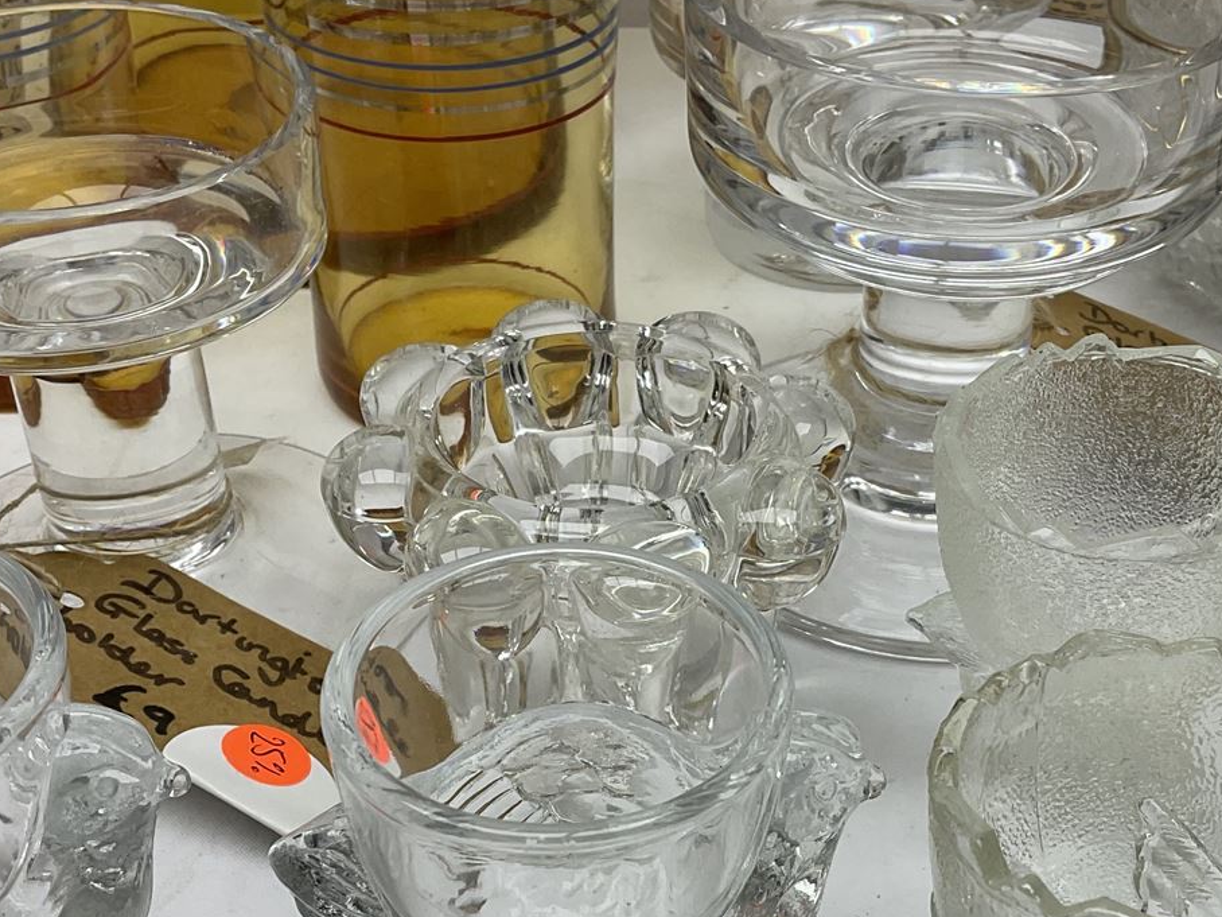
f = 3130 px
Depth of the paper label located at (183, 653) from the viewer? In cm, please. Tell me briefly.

Its depth is about 42.9 cm.

